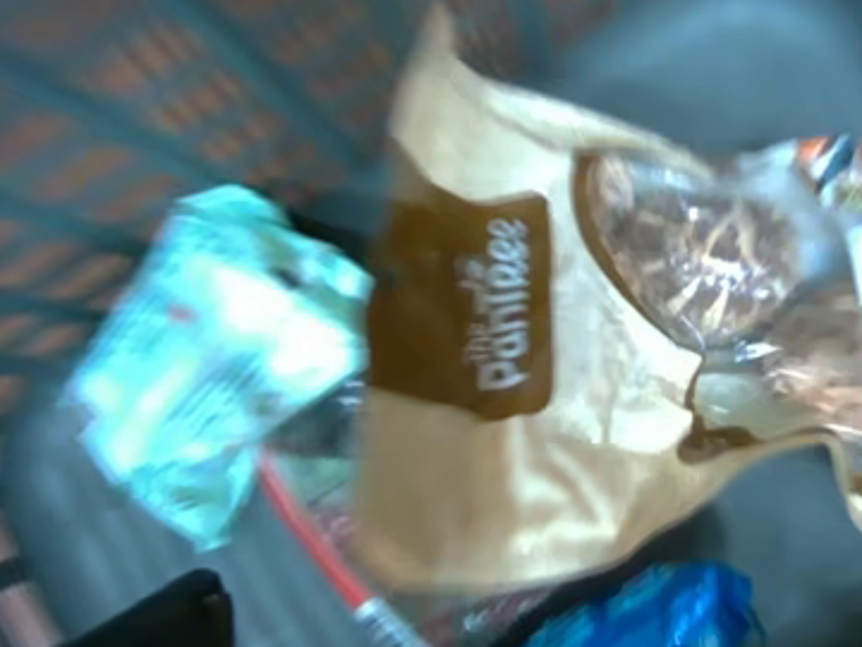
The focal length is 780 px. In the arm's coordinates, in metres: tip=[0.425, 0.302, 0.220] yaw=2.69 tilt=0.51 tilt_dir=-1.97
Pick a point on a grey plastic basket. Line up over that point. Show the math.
Grey plastic basket: pixel (58, 63)
Going straight down, the gripper lands at: (557, 487)
Offset right in the picture ≈ -0.107 m
Offset up in the picture ≈ 0.094 m
Picture right, in the arm's axes = (cos(yaw), sin(yaw)) = (cos(2.69), sin(2.69)) = (-0.900, 0.436)
Picture up, in the arm's axes = (-sin(yaw), cos(yaw)) = (-0.436, -0.900)
Move = offset right × picture right + offset up × picture up = -0.107 × (-0.900, 0.436) + 0.094 × (-0.436, -0.900) = (0.055, -0.131) m
Target = tip + move = (0.425, 0.302) + (0.055, -0.131) = (0.480, 0.171) m
Distance to move = √(0.055² + (-0.131)²) = 0.142 m
Lined up before moving (within 0.02 m)? 0.142 ≥ 0.02, so no
